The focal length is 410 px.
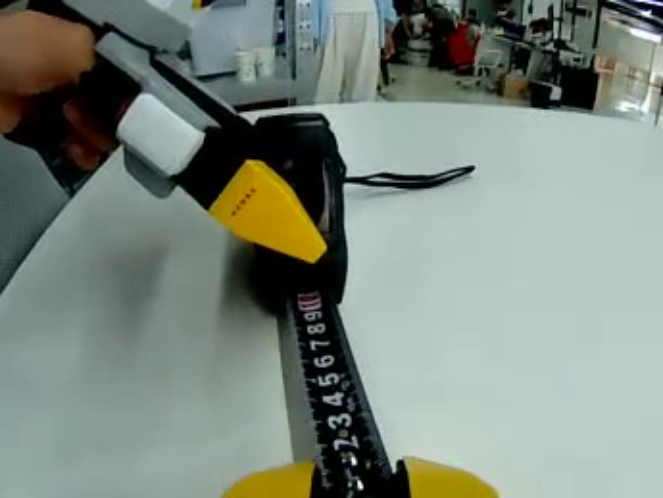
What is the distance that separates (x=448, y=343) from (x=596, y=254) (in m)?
0.157

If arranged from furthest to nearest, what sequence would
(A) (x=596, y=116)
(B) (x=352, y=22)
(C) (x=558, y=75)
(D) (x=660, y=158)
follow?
(C) (x=558, y=75) → (B) (x=352, y=22) → (A) (x=596, y=116) → (D) (x=660, y=158)

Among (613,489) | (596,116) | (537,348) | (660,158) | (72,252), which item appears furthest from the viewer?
(596,116)

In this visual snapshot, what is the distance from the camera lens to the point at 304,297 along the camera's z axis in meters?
0.205

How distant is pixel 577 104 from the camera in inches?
141.81

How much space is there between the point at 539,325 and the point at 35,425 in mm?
267

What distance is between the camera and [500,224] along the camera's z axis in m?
0.290

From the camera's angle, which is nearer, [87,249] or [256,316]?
[256,316]

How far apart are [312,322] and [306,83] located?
0.990m

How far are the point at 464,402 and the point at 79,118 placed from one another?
218 mm

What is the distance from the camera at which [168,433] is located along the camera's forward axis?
0.150 m

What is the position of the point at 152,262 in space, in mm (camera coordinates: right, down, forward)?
(-121, 8, 257)

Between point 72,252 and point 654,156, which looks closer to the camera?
point 72,252

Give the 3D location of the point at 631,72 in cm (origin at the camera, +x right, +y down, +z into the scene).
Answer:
(383.2, -240.2, 386.7)

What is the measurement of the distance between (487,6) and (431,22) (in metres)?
1.193

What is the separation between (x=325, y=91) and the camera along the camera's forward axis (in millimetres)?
1848

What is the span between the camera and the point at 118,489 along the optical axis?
12.5 centimetres

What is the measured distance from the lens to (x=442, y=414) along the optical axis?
0.512ft

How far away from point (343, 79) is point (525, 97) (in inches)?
110.57

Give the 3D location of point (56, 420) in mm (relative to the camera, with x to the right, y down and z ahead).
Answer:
(-134, 79, 149)

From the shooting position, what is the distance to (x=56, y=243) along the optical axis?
0.931 ft

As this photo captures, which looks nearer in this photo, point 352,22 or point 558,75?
point 352,22

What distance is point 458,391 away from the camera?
0.166 meters
